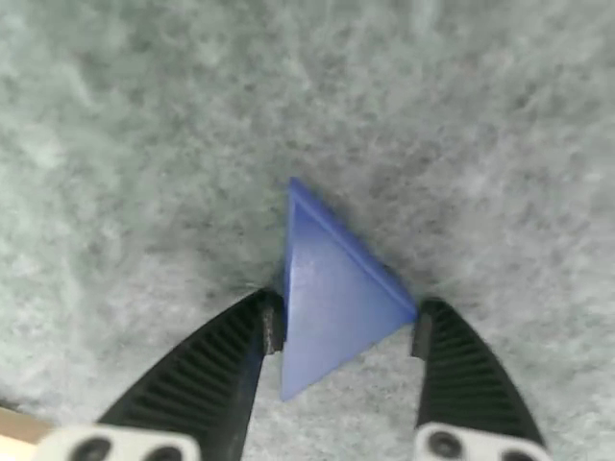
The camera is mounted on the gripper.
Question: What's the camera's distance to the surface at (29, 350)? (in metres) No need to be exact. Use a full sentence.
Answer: The surface at (29, 350) is at a depth of 0.13 metres.

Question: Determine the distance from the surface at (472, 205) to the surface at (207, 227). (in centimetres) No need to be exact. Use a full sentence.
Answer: The Euclidean distance from the surface at (472, 205) to the surface at (207, 227) measures 6 centimetres.

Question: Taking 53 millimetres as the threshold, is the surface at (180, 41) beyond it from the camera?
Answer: Yes

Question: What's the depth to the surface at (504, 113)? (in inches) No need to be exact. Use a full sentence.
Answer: The z-distance from the camera to the surface at (504, 113) is 4 inches.

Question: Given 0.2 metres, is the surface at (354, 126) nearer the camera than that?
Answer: Yes

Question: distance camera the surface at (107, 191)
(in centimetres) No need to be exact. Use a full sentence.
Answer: The surface at (107, 191) has a depth from the camera of 10 centimetres.

